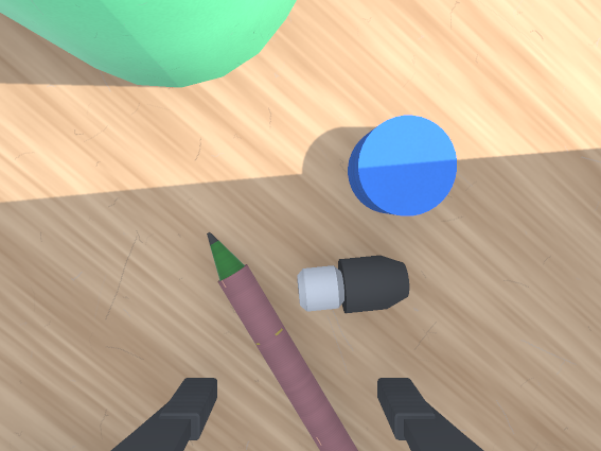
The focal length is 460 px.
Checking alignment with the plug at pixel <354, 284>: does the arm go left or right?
Right, judging by the image.
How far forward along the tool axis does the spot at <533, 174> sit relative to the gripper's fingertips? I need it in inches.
0.3 inches ahead.
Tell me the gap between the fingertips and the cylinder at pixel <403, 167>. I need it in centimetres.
Roughly 7.9 centimetres.
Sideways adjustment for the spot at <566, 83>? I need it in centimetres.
That's 9.0 centimetres to the right.
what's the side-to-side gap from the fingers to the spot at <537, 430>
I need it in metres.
About 0.086 metres to the right, I think.
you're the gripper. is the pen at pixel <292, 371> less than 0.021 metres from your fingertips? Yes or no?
yes
